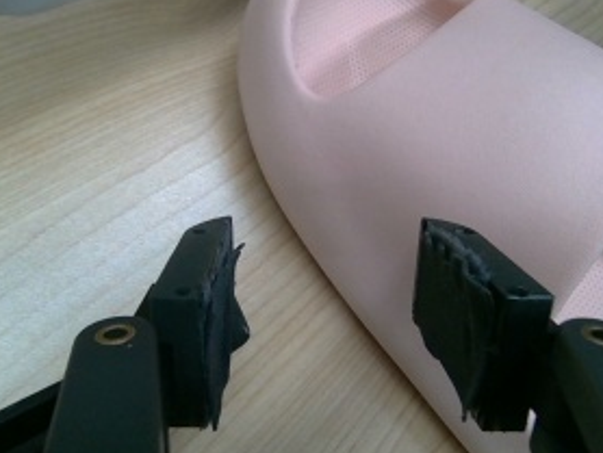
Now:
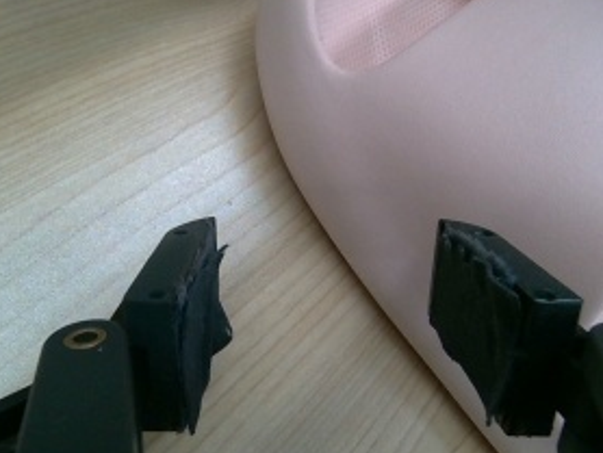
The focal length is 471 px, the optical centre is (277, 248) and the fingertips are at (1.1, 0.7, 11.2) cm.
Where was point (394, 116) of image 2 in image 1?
[365, 137]
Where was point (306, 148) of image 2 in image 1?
[285, 167]
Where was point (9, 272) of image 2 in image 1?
[5, 285]
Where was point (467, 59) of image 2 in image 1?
[433, 84]
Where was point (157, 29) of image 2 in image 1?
[147, 57]
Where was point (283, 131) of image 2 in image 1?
[263, 150]
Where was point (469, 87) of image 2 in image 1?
[434, 110]
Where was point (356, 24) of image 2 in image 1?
[333, 51]
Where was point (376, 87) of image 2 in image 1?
[349, 111]
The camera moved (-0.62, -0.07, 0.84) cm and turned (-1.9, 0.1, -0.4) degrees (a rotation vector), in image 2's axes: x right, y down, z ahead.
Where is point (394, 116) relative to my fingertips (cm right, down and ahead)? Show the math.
Match in image 1: (365, 137)
Lens distortion: small
With the camera's turn undone = (365, 137) rotated by (1.9, -0.1, 0.4) degrees = (366, 121)
Disparity in x = 366 - 394 = -28 px
Pixels from centre = 366 - 277 = 89 px
Depth = (focal length * move right - pixels from centre * move ahead) / disparity = (471 * (-0.62) - 89 * 0.84) / (-28) = (-292.02 - 74.76) / (-28) = -366.78 / (-28) = 13.1 cm
Right of the camera = (x - centre x) * depth / focal length = (394 - 277) * 13.1 / 471 = 3.3 cm
Down from the camera = (y - centre y) * depth / focal length = (116 - 248) * 13.1 / 471 = -3.7 cm
From the fingertips = (right, down, depth) - fingertips = (3.3, -3.7, 13.1) - (1.1, 0.7, 11.2) = (2.2, -4.4, 1.9) cm
Would closing now pinch that exact spot? no
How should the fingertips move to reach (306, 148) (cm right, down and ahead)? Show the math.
Match in image 1: (285, 167)
Lens distortion: small
With the camera's turn undone = (285, 167) rotated by (1.9, -0.1, 0.4) degrees = (285, 151)
Disparity in x = 285 - 306 = -21 px
Pixels from centre = 285 - 277 = 8 px
Depth = (focal length * move right - pixels from centre * move ahead) / disparity = (471 * (-0.62) - 8 * 0.84) / (-21) = (-292.02 - 6.72) / (-21) = -298.74 / (-21) = 14.2 cm
Right of the camera = (x - centre x) * depth / focal length = (306 - 277) * 14.2 / 471 = 0.9 cm
Down from the camera = (y - centre y) * depth / focal length = (148 - 248) * 14.2 / 471 = -3.0 cm
From the fingertips = (right, down, depth) - fingertips = (0.9, -3.0, 14.2) - (1.1, 0.7, 11.2) = (-0.2, -3.7, 3.0) cm
Would closing now pinch that exact spot? no
